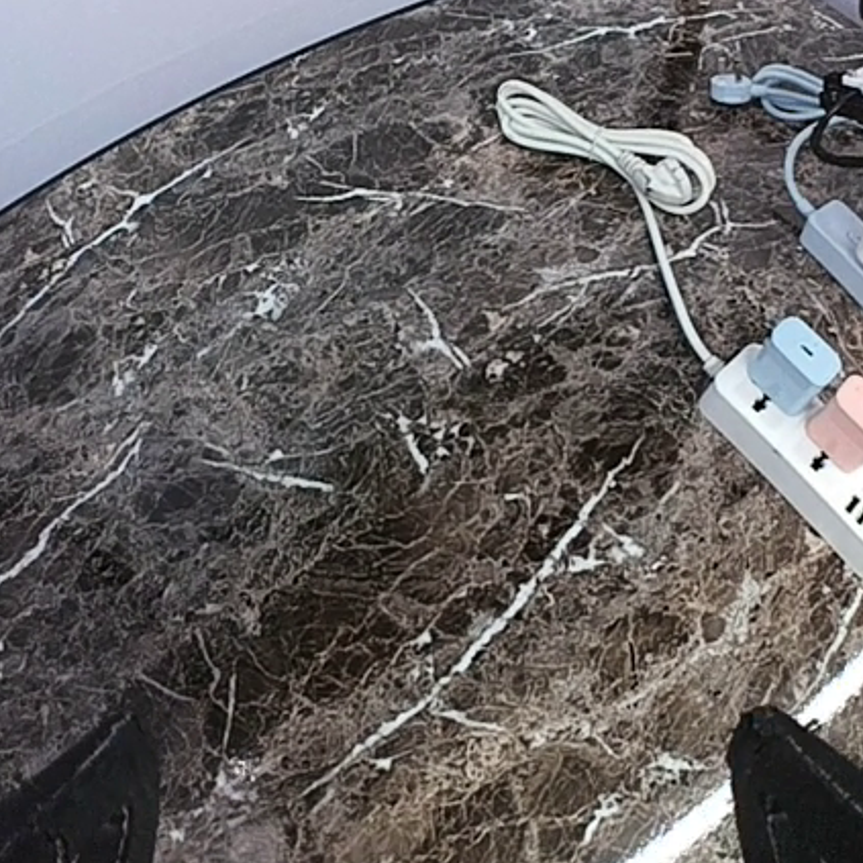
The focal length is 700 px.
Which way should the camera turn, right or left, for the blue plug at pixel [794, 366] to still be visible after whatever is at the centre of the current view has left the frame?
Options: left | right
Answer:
right
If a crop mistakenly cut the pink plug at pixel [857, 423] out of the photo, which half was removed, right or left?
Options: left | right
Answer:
right
